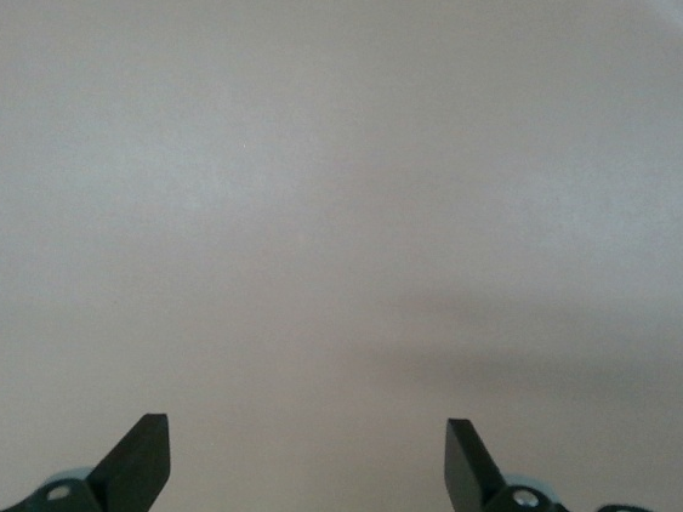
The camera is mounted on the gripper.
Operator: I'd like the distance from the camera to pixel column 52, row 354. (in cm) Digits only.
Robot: 62.5
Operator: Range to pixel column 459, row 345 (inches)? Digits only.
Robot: 24.7
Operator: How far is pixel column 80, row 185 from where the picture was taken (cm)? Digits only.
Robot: 61.5
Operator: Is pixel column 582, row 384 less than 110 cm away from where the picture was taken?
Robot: yep
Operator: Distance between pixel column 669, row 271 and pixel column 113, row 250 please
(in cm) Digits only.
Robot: 74.0
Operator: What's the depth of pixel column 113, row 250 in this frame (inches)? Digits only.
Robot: 24.4
